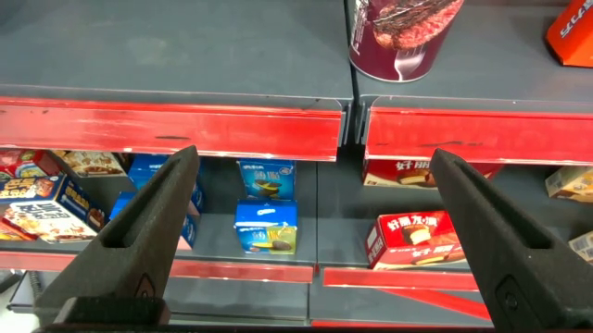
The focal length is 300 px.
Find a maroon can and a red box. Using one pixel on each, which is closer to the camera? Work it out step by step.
Maroon can: pixel (400, 28), depth ≈ 18.5 cm
Red box: pixel (412, 240), depth ≈ 44.8 cm
Compare the depths: 18.5 < 44.8
Answer: maroon can
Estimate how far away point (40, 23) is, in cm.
27.0
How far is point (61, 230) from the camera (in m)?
0.51
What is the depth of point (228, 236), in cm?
55.2
